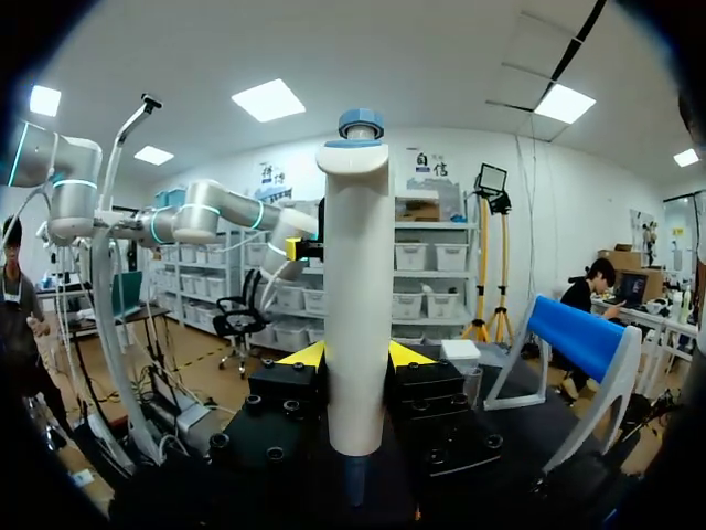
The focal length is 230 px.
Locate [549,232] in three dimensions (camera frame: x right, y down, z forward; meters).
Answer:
(2.299, -0.303, 2.068)

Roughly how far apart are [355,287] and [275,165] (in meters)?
3.207

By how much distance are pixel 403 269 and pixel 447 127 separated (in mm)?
1837

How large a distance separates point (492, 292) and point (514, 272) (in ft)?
1.181

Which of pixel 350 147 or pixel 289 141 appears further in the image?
pixel 289 141

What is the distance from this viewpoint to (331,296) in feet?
0.260

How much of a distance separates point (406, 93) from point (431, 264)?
5.503ft

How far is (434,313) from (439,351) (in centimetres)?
123.9

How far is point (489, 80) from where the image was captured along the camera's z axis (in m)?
1.356

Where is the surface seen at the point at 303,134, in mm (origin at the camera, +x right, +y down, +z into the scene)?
(-691, -1594, 2651)

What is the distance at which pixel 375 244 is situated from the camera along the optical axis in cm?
7.8

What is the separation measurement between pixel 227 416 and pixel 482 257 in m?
2.239

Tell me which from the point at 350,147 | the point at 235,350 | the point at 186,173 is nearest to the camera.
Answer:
the point at 350,147

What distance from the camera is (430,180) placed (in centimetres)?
238.5

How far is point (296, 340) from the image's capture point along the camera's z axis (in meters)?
2.141

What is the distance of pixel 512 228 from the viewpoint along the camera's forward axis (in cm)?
217.1

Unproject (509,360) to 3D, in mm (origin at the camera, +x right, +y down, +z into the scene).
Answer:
(318, 215, 378)

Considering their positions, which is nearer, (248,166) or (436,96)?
(436,96)

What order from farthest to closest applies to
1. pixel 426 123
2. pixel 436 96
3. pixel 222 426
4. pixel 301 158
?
pixel 301 158, pixel 426 123, pixel 436 96, pixel 222 426

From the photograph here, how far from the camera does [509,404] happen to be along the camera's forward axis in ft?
1.186

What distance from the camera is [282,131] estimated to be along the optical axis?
2.562 metres

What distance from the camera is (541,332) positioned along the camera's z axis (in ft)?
0.995

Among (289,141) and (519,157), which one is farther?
(289,141)
